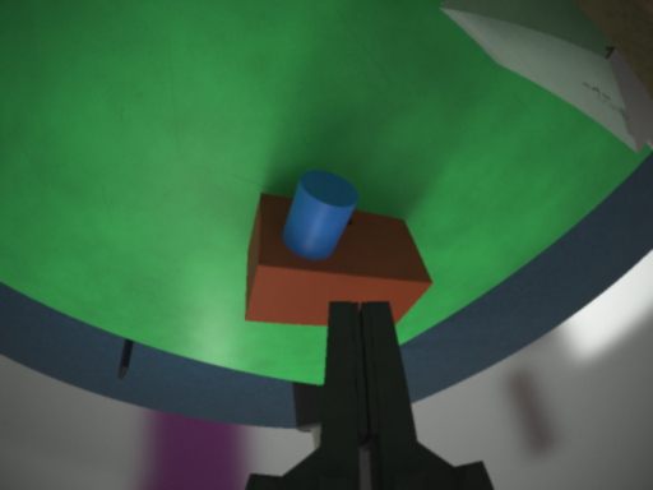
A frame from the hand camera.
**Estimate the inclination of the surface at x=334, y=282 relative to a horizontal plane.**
0°.

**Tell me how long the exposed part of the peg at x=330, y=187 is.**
25mm.

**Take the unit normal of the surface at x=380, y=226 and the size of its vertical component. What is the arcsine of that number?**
0°.

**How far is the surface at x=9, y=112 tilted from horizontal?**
0°.

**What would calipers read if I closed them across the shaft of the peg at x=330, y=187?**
21mm.

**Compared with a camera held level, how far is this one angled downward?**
43°.

